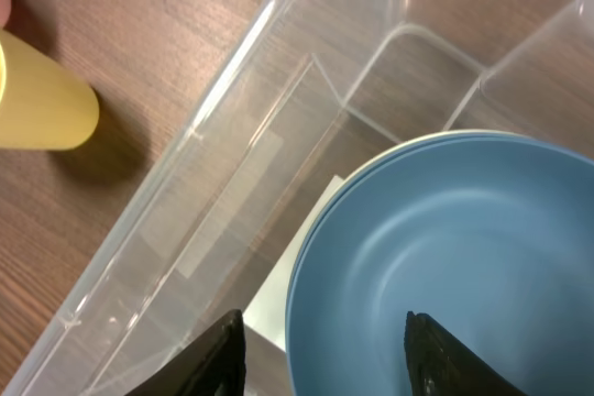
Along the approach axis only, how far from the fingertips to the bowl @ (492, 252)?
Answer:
about 115 millimetres
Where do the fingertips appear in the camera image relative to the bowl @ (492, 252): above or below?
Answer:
below
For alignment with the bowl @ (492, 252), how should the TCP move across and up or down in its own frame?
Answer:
right by 97 millimetres; down by 51 millimetres
